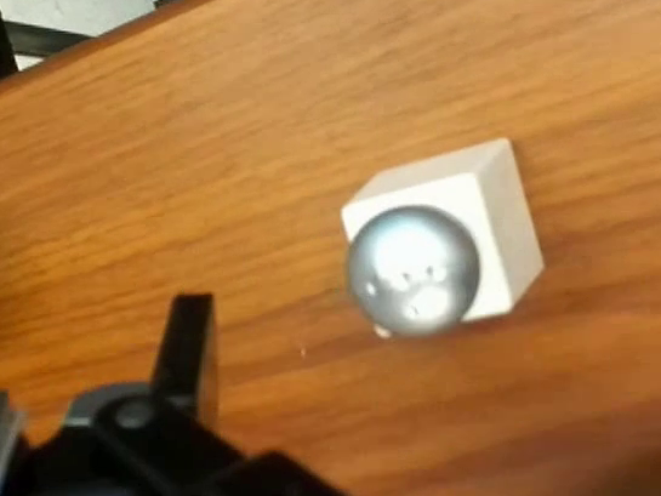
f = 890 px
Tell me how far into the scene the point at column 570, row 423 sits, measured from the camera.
About 240 millimetres
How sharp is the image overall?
slightly blurry
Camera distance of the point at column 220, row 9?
About 252 millimetres
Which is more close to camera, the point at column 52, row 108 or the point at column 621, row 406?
The point at column 621, row 406
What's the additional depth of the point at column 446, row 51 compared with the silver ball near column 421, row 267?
About 50 millimetres
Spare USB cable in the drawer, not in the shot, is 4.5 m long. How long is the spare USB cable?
4.5 m
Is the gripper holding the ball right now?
No, the ball isn't in the gripper.
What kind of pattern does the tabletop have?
wood grain
